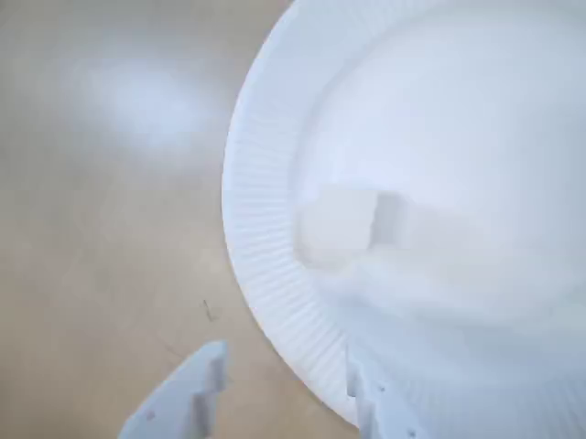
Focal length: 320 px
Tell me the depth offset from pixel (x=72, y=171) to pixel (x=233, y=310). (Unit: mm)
-31

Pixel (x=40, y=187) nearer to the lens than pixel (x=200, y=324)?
No

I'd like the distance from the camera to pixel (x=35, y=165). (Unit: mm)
215

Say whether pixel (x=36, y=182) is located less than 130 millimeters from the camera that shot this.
No

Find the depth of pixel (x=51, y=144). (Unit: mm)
211

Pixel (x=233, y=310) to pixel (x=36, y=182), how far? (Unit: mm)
163

